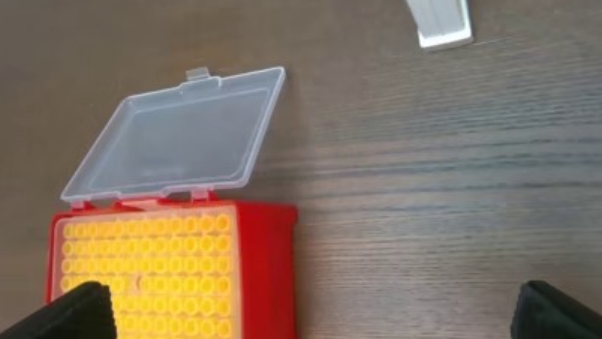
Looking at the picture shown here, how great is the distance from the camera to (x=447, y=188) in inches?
9.52

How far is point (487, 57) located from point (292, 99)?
109 millimetres

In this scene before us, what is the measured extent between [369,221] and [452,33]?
0.341ft

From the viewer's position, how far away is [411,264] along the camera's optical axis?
0.808 ft

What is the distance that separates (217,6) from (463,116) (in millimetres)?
175

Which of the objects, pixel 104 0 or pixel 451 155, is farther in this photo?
pixel 104 0

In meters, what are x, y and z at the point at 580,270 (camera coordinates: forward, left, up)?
(0.214, -0.122, -0.044)

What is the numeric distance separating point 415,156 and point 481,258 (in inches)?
2.29

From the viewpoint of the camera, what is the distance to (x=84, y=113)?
1.182ft

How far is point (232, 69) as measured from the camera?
1.005 feet

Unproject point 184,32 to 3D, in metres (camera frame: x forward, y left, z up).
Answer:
(0.327, 0.078, 0.093)

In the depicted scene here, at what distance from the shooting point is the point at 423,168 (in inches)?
9.76

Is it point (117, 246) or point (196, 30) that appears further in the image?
point (196, 30)

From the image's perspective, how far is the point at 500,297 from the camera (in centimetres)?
22.7

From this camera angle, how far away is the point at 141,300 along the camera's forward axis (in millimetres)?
243

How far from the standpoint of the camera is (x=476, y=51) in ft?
0.793

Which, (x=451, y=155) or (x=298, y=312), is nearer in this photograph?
(x=451, y=155)

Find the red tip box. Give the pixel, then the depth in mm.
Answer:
[159,312], 238 mm
